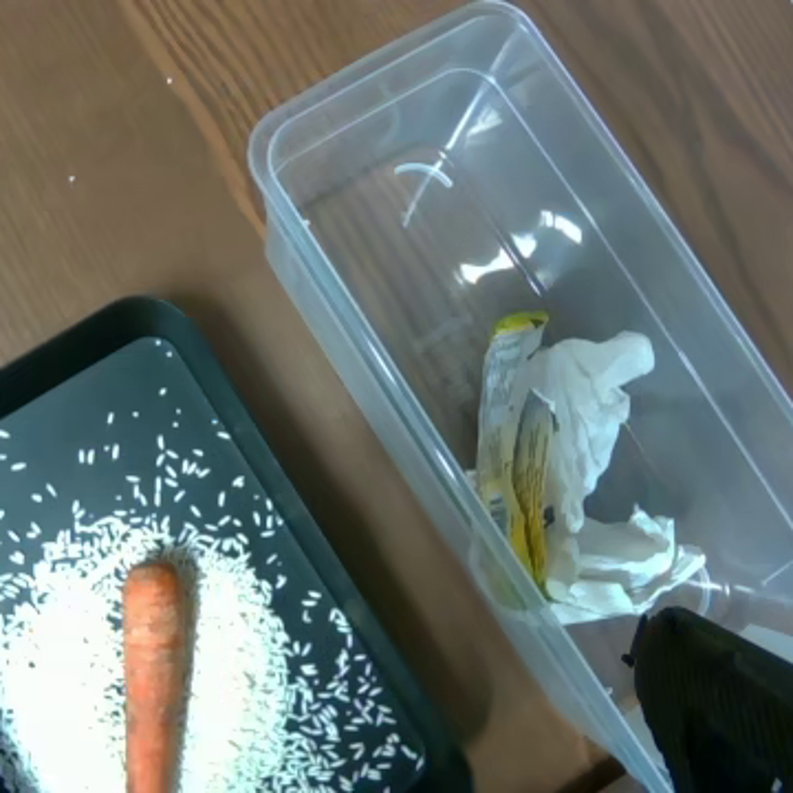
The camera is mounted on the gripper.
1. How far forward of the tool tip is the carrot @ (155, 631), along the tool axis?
Around 0.164 m forward.
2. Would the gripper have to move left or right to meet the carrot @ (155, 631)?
Easy: left.
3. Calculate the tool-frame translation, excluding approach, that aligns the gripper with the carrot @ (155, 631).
It's 0.060 m left and 0.156 m down in the gripper's frame.
